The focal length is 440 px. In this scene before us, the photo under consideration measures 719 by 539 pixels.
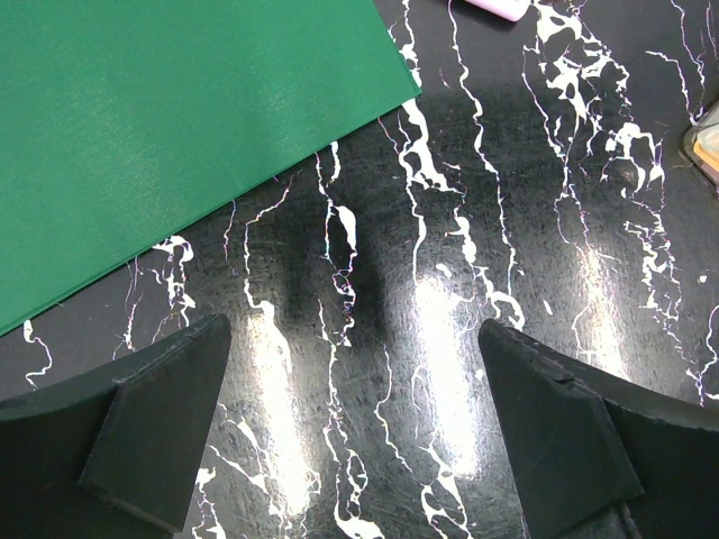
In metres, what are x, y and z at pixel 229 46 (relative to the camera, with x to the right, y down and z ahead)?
(-0.075, -0.130, 0.248)

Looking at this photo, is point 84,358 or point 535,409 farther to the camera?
point 84,358

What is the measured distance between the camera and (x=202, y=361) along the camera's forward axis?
12.4 cm

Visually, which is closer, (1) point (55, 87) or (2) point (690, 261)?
(1) point (55, 87)

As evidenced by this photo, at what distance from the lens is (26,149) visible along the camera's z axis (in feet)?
0.805

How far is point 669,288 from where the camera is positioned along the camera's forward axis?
274 mm

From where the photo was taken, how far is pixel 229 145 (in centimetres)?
25.3

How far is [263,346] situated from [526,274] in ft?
0.546

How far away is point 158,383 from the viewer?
0.096m

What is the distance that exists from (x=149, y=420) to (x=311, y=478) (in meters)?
0.200

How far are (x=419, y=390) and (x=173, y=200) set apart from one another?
185 millimetres

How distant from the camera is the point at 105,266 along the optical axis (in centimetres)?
25.4

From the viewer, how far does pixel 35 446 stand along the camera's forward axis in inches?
2.38

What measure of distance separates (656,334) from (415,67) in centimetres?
22.4

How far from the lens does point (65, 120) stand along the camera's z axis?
24.6 centimetres

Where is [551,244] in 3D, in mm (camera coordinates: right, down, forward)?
(117, -18, 269)

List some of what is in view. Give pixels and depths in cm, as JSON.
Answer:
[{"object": "green sheet", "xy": [169, 124], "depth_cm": 25.0}]

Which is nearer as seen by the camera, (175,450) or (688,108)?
(175,450)
